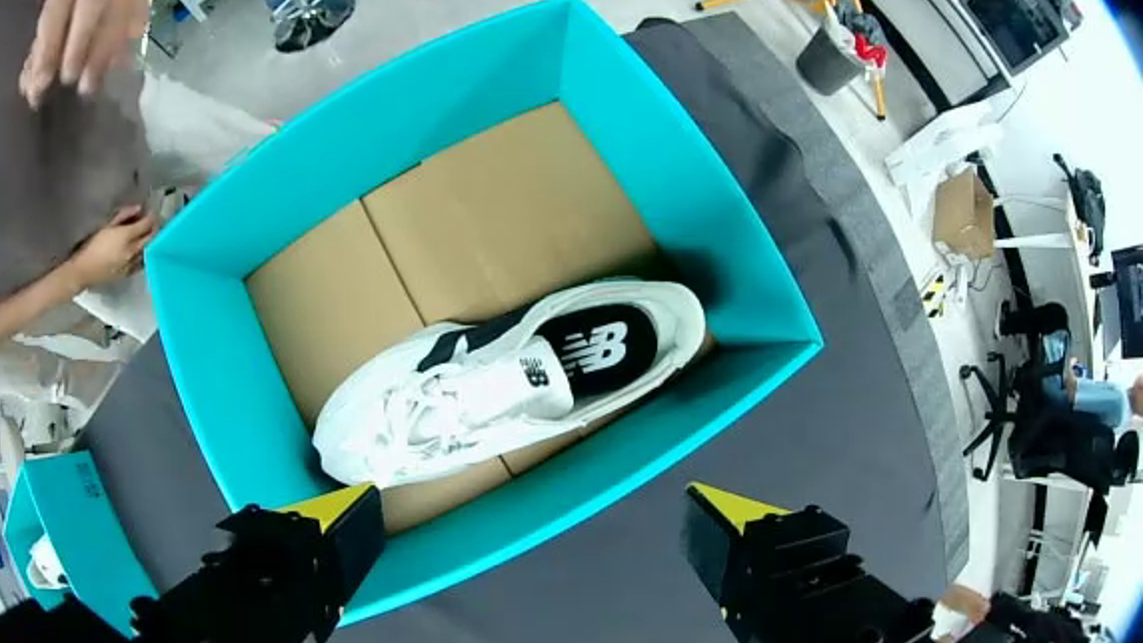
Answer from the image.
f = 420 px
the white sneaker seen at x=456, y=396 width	83 mm
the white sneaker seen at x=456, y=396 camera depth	253 mm
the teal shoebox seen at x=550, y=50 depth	281 mm
